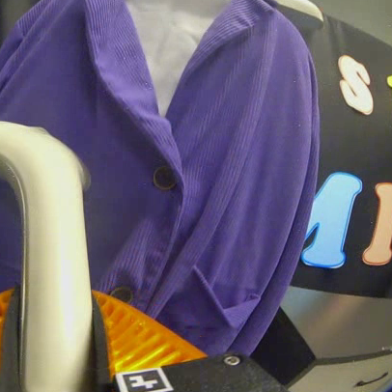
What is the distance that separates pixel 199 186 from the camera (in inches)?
10.77

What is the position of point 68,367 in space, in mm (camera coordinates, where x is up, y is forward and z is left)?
(-73, 94, 36)

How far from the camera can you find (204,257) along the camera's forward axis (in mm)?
276

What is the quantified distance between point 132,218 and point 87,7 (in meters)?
0.23

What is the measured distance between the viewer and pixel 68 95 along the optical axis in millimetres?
255

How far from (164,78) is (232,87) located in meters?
0.07

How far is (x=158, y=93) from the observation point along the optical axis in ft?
0.93

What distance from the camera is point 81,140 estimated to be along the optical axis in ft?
0.84

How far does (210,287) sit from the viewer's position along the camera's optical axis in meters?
0.27

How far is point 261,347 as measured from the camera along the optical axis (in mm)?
437

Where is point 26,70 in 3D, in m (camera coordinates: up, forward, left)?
(0.146, 0.258, 0.160)

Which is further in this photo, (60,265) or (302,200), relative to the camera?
(302,200)

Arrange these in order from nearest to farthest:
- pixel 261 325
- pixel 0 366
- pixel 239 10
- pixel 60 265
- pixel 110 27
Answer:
1. pixel 0 366
2. pixel 60 265
3. pixel 110 27
4. pixel 239 10
5. pixel 261 325

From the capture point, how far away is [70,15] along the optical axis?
9.74 inches

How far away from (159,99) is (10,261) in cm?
22.0

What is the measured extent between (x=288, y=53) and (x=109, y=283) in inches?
12.50

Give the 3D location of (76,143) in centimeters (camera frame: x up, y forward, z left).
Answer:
(5.3, 25.7, 10.2)

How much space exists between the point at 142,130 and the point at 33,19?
0.22 meters

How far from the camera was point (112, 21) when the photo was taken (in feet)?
0.83

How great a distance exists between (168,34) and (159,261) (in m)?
0.25

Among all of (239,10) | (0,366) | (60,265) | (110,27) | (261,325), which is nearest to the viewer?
(0,366)

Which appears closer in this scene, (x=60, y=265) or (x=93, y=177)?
(x=60, y=265)
